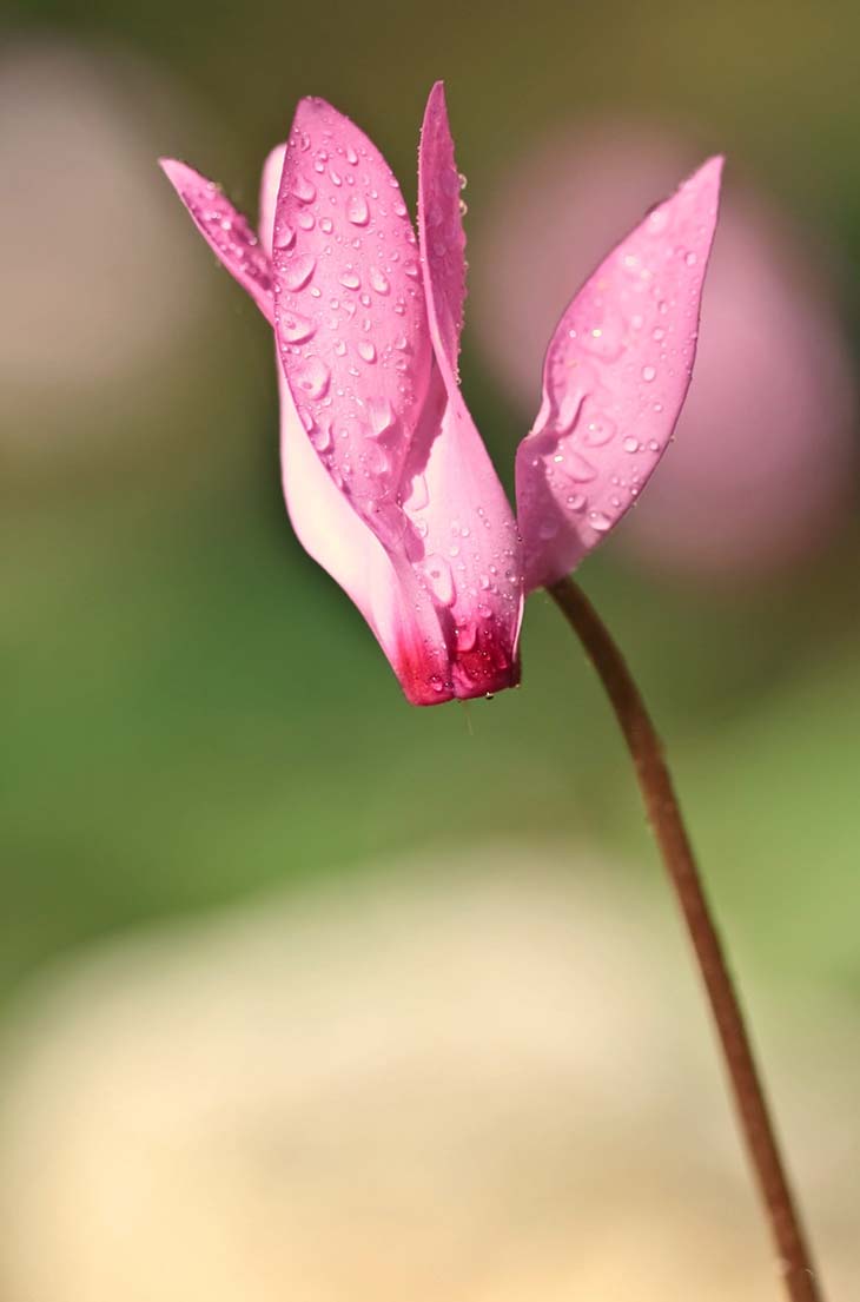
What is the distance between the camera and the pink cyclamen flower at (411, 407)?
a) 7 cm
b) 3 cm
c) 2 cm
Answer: a)
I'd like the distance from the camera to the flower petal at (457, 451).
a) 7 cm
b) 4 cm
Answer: a)
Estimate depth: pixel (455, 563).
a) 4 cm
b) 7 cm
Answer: b)
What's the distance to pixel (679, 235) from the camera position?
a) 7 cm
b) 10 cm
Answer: a)
